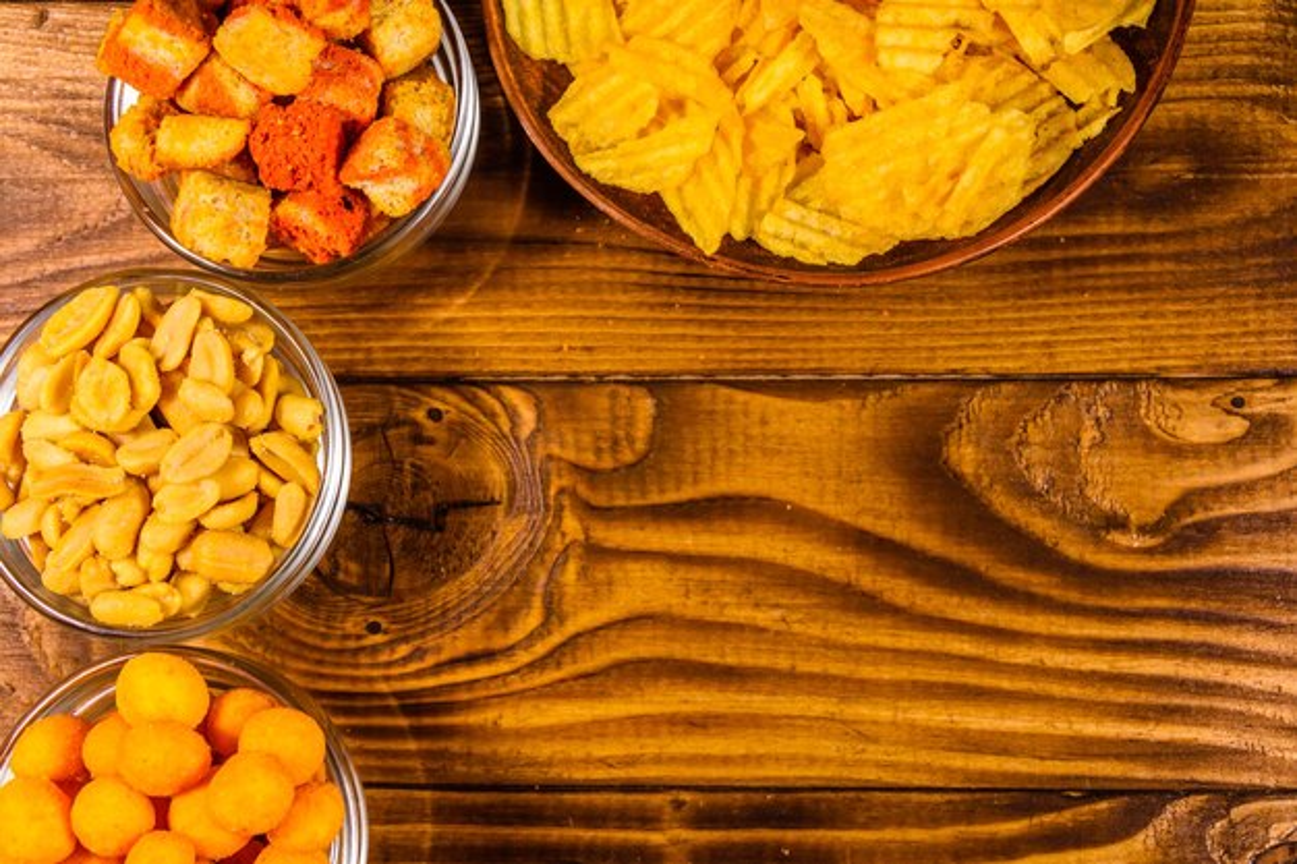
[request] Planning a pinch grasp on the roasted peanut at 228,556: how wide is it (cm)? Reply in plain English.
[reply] I'd estimate 1.2 centimetres.
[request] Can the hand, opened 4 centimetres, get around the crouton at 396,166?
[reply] Yes.
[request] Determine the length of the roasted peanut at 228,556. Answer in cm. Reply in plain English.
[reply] Roughly 2.0 centimetres.
